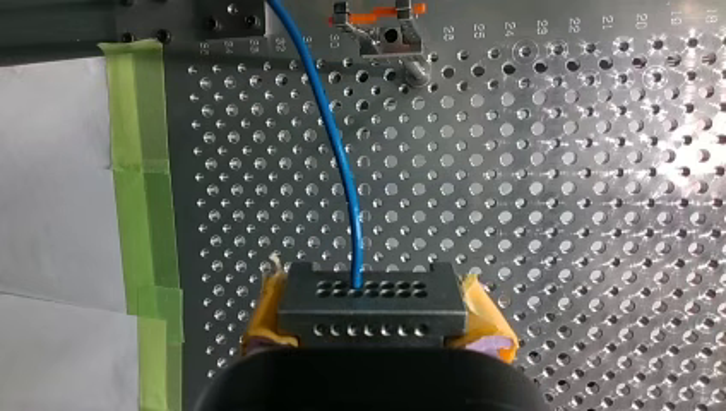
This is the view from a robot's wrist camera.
The distance between the lens and the perforated table @ (555,213) is 35.3 cm.
From the viewpoint of this photo, the white sheet @ (52,172) is 42.9 cm away.
The dark connector @ (372,297) is at a depth of 11.4 cm.
Looking through the camera, the spot at (79,346) is about 45.0 cm away.
The distance between the camera and the spot at (499,148) comes out to 35.4 cm.
From the lens, the spot at (550,168) is about 34.9 cm away.
Depth comparison of the spot at (96,343) and the spot at (704,228): the farther is the spot at (96,343).
The direct distance between the white sheet @ (52,172) and the dark connector @ (372,297) works out to 41.3 cm.
